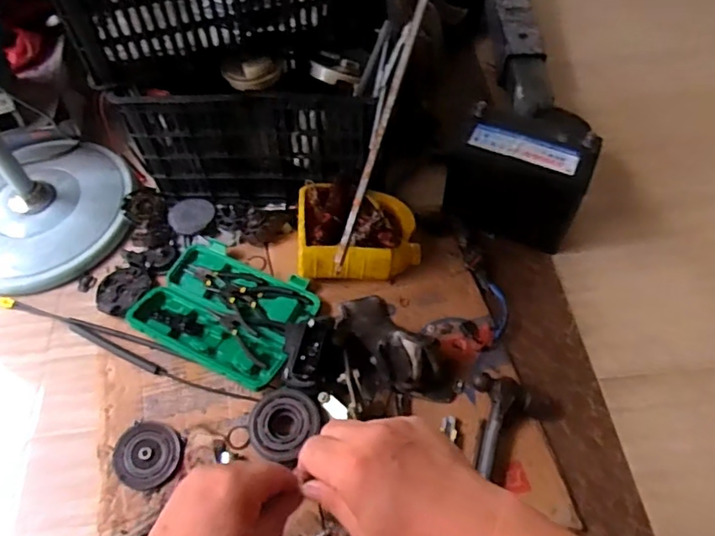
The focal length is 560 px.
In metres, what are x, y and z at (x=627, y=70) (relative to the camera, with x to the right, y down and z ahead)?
(0.636, -0.467, 1.358)

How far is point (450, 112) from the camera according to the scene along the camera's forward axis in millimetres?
1418

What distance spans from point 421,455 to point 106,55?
0.909 metres

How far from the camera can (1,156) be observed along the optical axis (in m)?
1.096

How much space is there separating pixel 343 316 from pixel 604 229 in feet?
1.789

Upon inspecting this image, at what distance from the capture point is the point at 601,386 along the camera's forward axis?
0.962 m

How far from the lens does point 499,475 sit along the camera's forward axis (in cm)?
86.2

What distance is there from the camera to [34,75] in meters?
1.333

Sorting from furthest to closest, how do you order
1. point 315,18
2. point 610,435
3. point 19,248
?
1. point 19,248
2. point 315,18
3. point 610,435

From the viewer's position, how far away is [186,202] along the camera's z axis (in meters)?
1.162

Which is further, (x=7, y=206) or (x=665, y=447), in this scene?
(x=7, y=206)

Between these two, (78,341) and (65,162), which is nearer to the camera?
(78,341)

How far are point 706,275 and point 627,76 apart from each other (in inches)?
20.71

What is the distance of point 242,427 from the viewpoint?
909 mm

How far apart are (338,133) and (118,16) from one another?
1.353 feet

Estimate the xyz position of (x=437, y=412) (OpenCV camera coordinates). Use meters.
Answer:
(0.127, 0.231, 0.907)

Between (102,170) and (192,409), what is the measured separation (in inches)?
25.41

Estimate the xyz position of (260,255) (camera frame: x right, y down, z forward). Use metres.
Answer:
(-0.190, -0.024, 1.082)

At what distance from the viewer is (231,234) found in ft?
3.644

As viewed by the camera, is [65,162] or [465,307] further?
[65,162]

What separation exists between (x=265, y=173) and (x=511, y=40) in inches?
26.16

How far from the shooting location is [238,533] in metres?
0.329

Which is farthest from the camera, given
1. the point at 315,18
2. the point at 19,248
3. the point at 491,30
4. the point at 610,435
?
the point at 491,30
